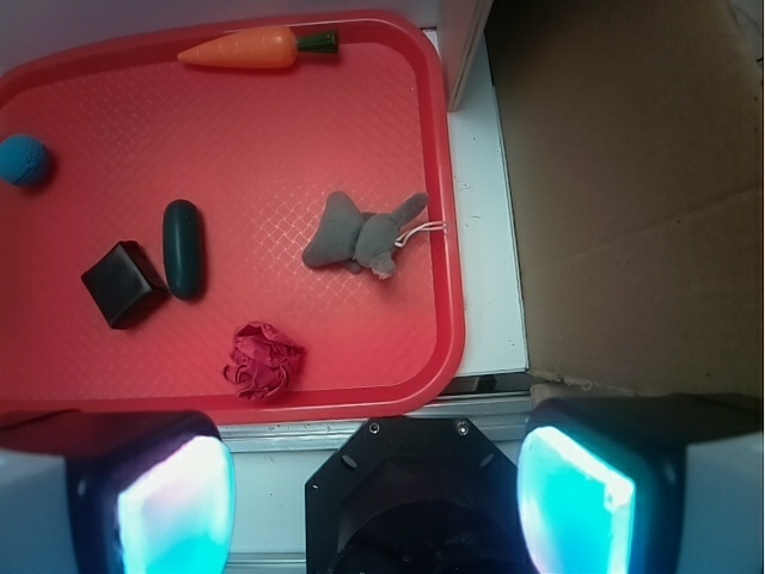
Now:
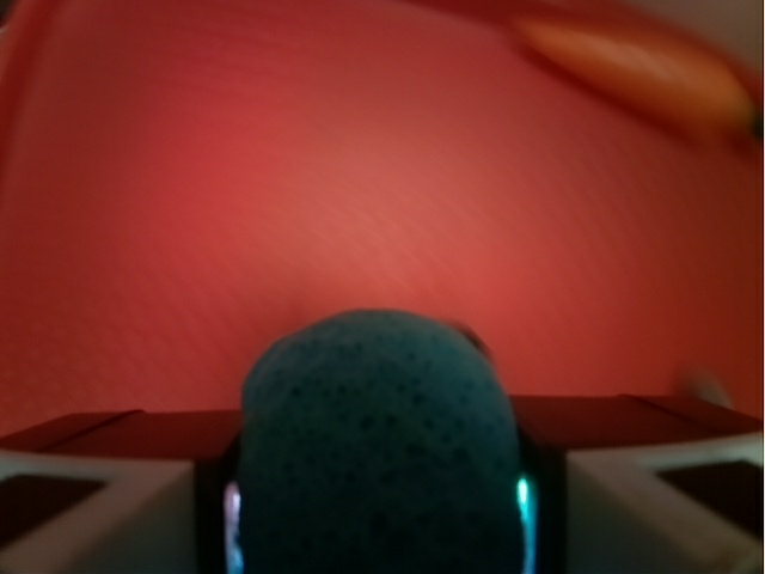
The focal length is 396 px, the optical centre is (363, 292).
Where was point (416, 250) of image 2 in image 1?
[152, 174]
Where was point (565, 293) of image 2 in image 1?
[244, 169]
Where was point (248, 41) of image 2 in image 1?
[51, 104]
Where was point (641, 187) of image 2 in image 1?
[276, 97]
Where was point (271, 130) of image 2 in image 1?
[68, 142]
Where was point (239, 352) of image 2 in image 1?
[72, 259]
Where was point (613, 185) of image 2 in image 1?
[257, 102]
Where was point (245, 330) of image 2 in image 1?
[73, 246]
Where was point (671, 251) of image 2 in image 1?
[307, 125]
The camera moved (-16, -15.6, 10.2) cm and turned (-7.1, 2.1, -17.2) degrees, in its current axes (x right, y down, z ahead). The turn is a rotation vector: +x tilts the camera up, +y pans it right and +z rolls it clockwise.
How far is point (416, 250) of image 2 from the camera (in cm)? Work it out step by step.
Match in image 1: (152, 174)
Lens distortion: small
Corrected for the turn = (152, 174) rotated by (7.1, -2.1, 17.2) degrees = (176, 51)
Disparity in x = 176 − 416 = -240 px
Pixels from centre = 176 − 363 = -187 px
Depth = (focal length × move right − pixels from centre × move ahead) / disparity = (396 × (-16) − (-187) × 10.2) / (-240) = (-6336 − (-1907.4)) / (-240) = -4428.6 / (-240) = 18.5 cm
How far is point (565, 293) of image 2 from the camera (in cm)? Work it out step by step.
Match in image 1: (244, 169)
Lens distortion: small
Corrected for the turn = (244, 169) rotated by (7.1, -2.1, 17.2) degrees = (274, 77)
Disparity in x = 274 − 565 = -291 px
Pixels from centre = 274 − 363 = -89 px
Depth = (focal length × move right − pixels from centre × move ahead) / disparity = (396 × (-16) − (-89) × 10.2) / (-291) = (-6336 − (-907.8)) / (-291) = -5428.2 / (-291) = 18.7 cm
